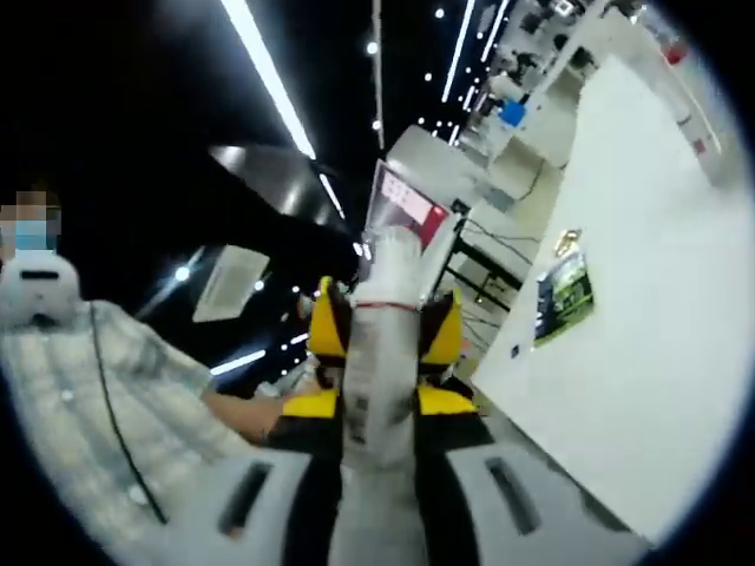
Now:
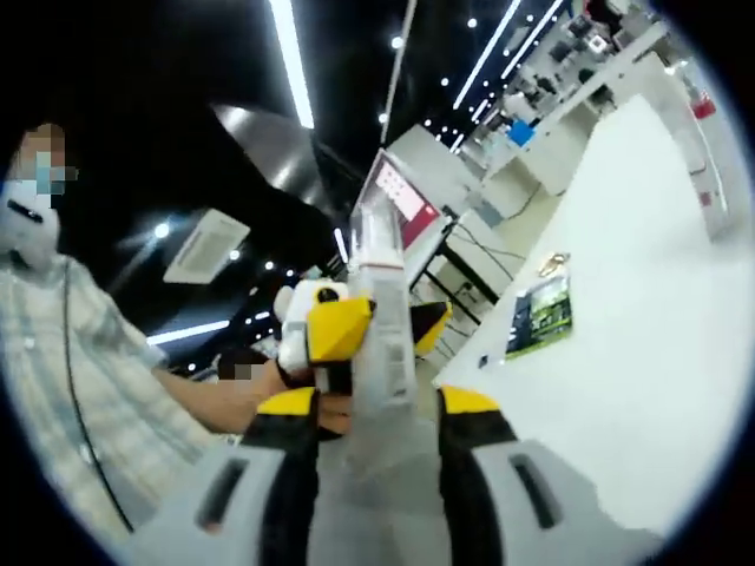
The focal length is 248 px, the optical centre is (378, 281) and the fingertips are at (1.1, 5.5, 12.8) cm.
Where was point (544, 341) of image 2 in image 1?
[569, 322]
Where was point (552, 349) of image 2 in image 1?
[578, 329]
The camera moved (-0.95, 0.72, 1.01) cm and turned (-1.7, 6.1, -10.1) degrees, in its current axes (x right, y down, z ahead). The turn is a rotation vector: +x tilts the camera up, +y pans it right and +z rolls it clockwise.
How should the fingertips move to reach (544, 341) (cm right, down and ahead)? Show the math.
Same point in image 1: (569, 322)
Lens distortion: too large to triangulate
Estimated depth ≈ 26.5 cm
Right of the camera ≈ 21.9 cm
Down from the camera ≈ 7.9 cm
From the fingertips = (right, down, depth) − fingertips = (21.9, 7.9, 26.5) − (1.1, 5.5, 12.8) = (20.8, 2.4, 13.7) cm
Is that point where the fingertips would close? no
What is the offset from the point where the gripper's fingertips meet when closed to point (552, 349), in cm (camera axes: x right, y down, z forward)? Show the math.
Same point in image 1: (578, 329)
Lens distortion: too large to triangulate
Estimated depth ≈ 24.2 cm
Right of the camera ≈ 21.6 cm
Down from the camera ≈ 8.5 cm
From the fingertips = (right, down, depth) − fingertips = (21.6, 8.5, 24.2) − (1.1, 5.5, 12.8) = (20.5, 3.0, 11.4) cm
Is that point where the fingertips would close? no
